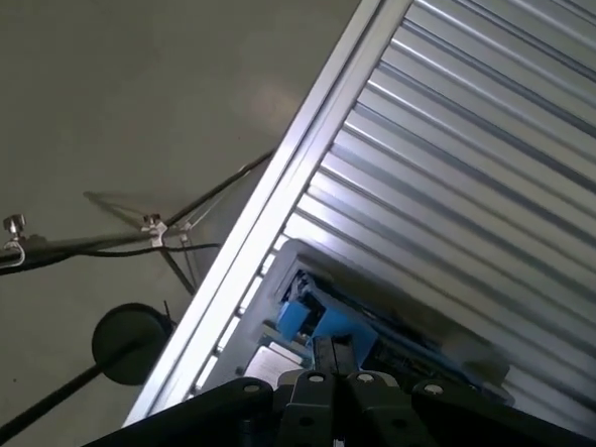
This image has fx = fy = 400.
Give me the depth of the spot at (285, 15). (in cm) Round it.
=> 115 cm
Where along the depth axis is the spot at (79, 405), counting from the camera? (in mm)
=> 1134 mm
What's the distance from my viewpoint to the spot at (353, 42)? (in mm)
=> 339 mm
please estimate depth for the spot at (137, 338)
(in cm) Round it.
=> 109 cm
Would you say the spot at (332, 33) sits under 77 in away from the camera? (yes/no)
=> yes
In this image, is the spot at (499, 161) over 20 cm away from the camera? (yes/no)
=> yes
